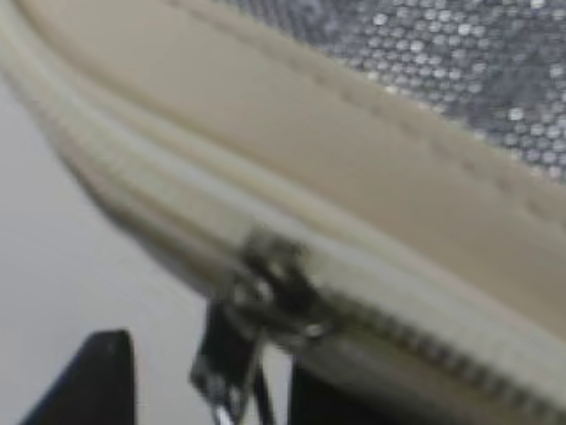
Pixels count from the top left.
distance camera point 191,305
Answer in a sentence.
Point 191,305 lies at roughly 22.1 cm from the camera.
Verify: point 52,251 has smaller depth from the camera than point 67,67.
No
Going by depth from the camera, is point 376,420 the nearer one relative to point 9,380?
Yes
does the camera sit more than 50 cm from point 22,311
No
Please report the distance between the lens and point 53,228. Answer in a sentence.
Relative to the camera, point 53,228 sits at a depth of 23.1 cm.
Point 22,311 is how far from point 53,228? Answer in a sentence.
distance from point 53,228 to point 22,311 is roughly 2.3 cm
